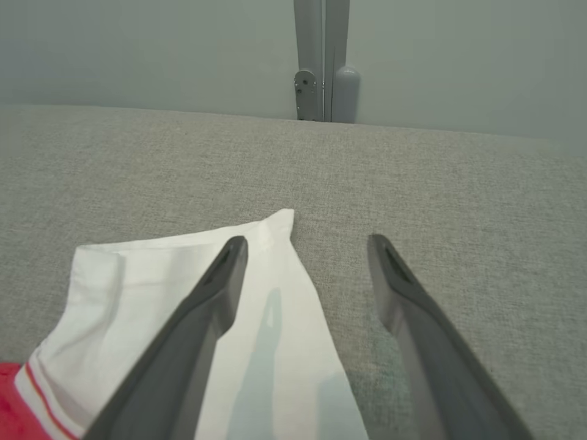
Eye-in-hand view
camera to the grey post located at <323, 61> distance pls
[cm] About 46.3 cm from the camera.
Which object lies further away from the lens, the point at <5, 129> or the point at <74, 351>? The point at <5, 129> is further away.
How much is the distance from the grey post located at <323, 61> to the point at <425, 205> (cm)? Straight line: 36.2 cm.
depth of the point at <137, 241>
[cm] 17.8 cm.
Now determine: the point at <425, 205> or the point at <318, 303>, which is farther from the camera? Farther: the point at <425, 205>
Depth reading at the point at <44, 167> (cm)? Close to 21.9 cm.
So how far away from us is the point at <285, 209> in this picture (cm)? That's 18.8 cm.
